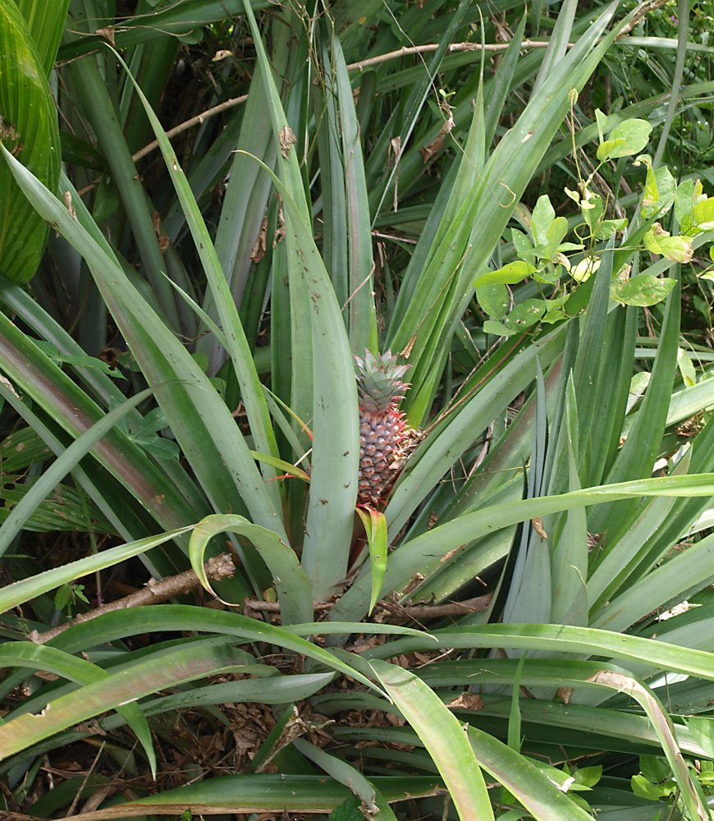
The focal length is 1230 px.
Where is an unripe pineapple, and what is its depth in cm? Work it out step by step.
Position in the image: (381, 426)
Edges: (379, 505), (387, 350)
Span in the image = √((387 - 379)² + (505 - 350)²) = 155 px
True span ≈ 19.5 cm
Distance = focal length × true span / span in the image = 1230 × 19.5 / 155 = 154.7 cm
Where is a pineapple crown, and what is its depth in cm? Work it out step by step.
Position in the image: (380, 379)
Edges: (378, 354), (381, 410)
Span in the image = √((381 - 378)² + (410 - 354)²) = 56 px
True span ≈ 7.0 cm
Distance = focal length × true span / span in the image = 1230 × 7.0 / 56 = 153.8 cm
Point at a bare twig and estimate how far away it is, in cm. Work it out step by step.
Position in the image: (399, 610)
Edges: (246, 607), (487, 607)
Span in the image = 487 - 246 = 241 px
True span ≈ 32.3 cm
Distance = focal length × true span / span in the image = 1230 × 32.3 / 241 = 164.9 cm
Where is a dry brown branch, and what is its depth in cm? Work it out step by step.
Position in the image: (436, 45)
Edges: (347, 66), (547, 40)
Span in the image = √((547 - 347)² + (66 - 40)²) = 202 px
True span ≈ 35.5 cm
Distance = focal length × true span / span in the image = 1230 × 35.5 / 202 = 216.2 cm
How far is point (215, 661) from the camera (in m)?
1.440
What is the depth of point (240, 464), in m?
1.507
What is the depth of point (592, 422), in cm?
169.2
